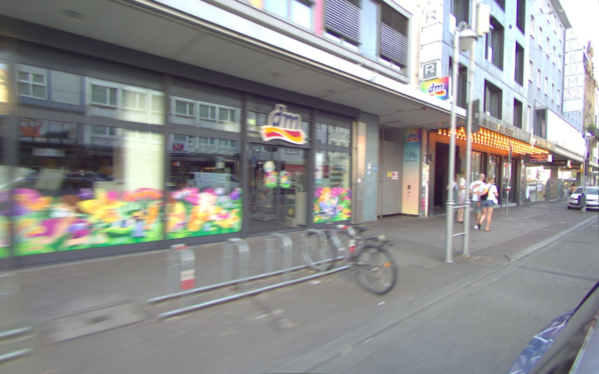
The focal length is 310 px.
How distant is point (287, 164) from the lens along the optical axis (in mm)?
12056

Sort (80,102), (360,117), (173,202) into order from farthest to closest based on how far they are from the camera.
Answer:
(360,117), (80,102), (173,202)

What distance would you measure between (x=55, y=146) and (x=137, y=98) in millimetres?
17903

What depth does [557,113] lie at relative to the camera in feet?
77.5

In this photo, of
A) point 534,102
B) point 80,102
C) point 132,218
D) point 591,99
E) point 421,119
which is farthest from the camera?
point 591,99

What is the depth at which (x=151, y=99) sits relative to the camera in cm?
570

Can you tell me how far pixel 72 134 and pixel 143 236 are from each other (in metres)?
10.3

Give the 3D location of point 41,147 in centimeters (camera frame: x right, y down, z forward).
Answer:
(-1616, -221, 1971)

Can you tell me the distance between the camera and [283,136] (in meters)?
7.51

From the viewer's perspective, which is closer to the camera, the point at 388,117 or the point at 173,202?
the point at 173,202

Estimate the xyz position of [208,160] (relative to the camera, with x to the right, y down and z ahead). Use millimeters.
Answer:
(-4983, -1232, 17696)

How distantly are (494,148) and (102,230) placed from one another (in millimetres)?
18459

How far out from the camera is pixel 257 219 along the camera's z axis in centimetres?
972

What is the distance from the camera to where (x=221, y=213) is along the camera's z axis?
21.5ft

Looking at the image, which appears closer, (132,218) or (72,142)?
(132,218)

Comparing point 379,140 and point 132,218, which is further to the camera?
point 379,140

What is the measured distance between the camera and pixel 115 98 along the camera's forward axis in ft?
20.5

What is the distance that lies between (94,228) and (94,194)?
55 centimetres

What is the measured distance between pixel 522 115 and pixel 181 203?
22614mm

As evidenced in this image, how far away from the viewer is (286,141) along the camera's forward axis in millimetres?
7651

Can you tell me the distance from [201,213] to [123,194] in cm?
146

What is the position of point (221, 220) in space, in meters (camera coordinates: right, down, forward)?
(-1.57, 0.76, 6.56)

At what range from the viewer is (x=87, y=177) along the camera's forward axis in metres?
10.0
